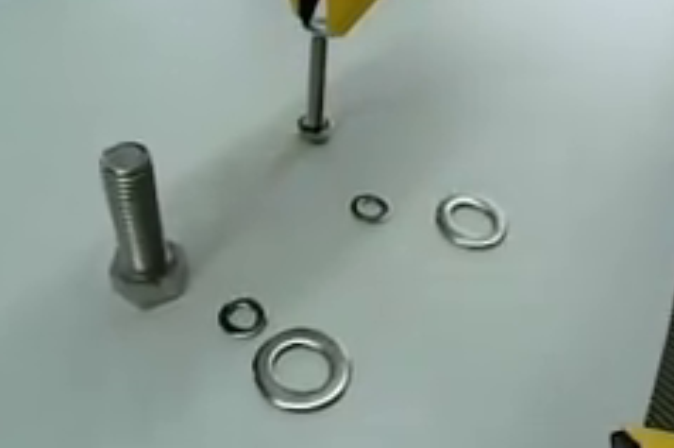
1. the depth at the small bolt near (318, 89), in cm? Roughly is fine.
Approximately 31 cm
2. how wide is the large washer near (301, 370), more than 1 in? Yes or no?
Yes
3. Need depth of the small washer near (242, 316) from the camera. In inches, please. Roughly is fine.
Approximately 9 in
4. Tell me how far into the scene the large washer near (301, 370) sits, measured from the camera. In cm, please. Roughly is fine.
Approximately 22 cm
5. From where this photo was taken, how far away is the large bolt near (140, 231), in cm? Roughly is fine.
Approximately 22 cm
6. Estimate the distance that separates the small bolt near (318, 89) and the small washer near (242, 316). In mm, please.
Approximately 131 mm
